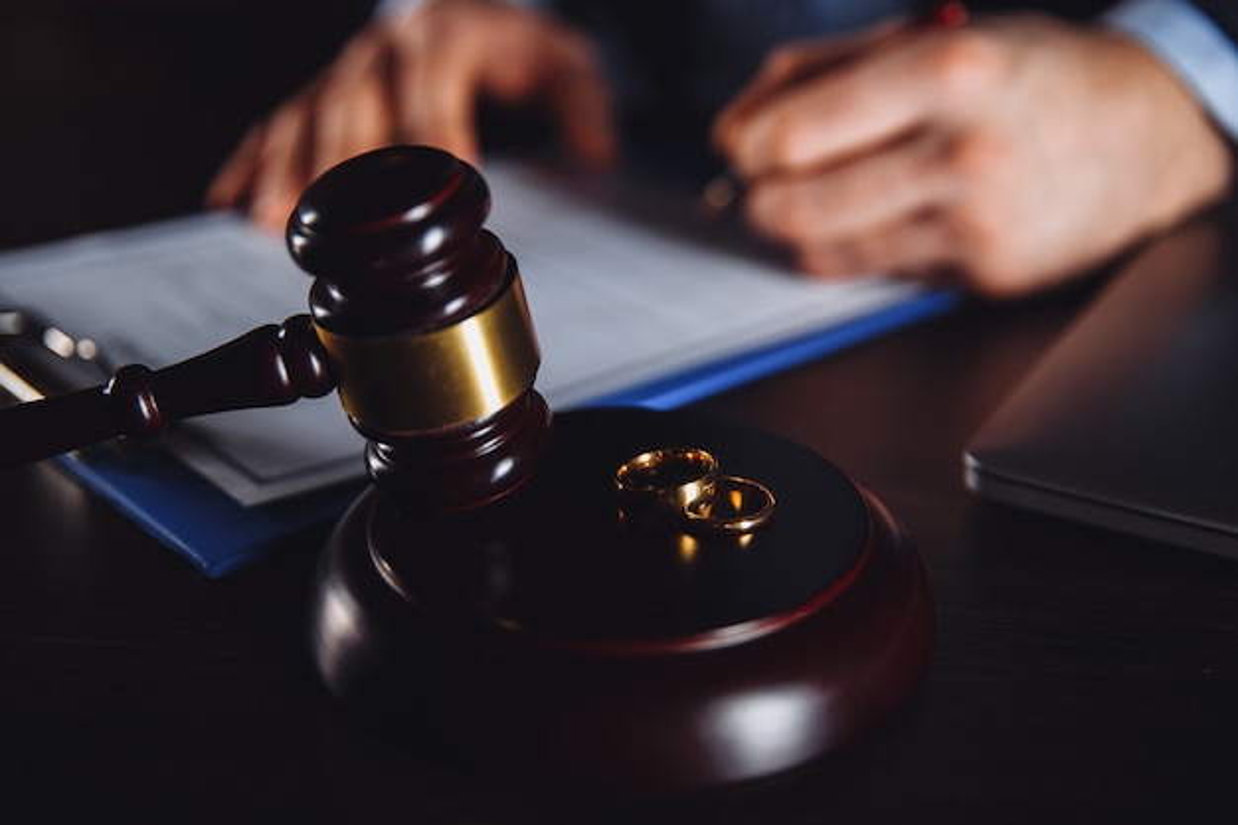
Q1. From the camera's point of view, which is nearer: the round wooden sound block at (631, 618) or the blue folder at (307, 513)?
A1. The round wooden sound block is closer to the camera.

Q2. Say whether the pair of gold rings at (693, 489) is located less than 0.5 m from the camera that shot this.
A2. yes

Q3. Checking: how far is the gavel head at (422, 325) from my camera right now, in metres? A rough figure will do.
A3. That's 0.40 m.

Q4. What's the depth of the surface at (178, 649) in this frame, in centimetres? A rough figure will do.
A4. 42 cm.

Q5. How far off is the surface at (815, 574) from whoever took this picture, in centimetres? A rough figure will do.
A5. The depth is 39 cm.

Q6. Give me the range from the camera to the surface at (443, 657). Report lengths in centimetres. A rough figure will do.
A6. Roughly 38 cm from the viewpoint.

